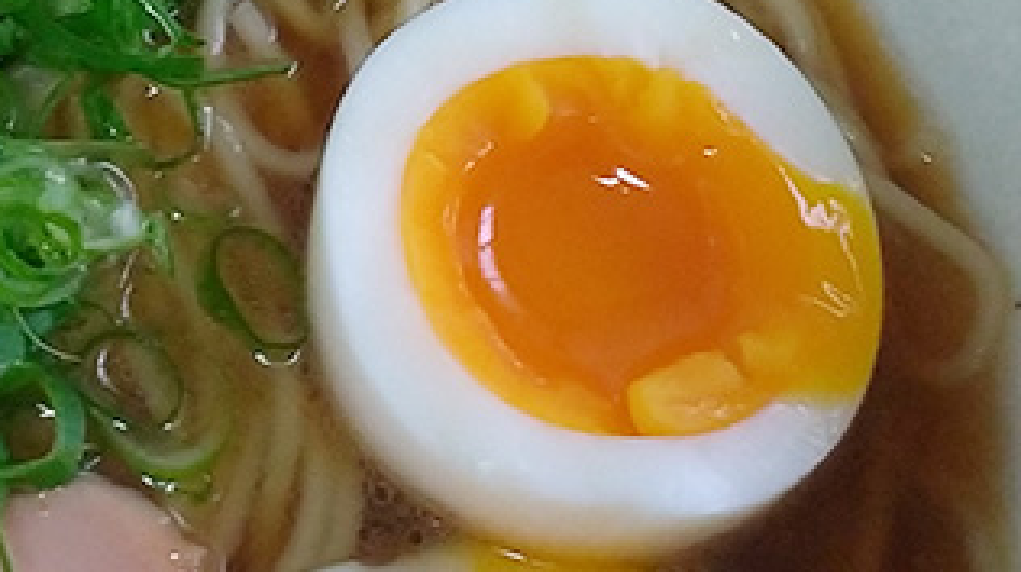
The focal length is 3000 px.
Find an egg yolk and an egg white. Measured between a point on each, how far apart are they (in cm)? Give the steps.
Egg yolk: at (634, 253), depth ≈ 23.8 cm
Egg white: at (418, 363), depth ≈ 23.3 cm
Gap in the image plane ≈ 1.9 cm
Depth gap = 23.8 - 23.3 = 0.5 cm
Total distance = √(gap in the image plane² + depth gap²) = √(1.9² + 0.5²) = 2.0 cm
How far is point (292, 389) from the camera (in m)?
0.249
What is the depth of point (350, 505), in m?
0.244
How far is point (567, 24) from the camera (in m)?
0.246
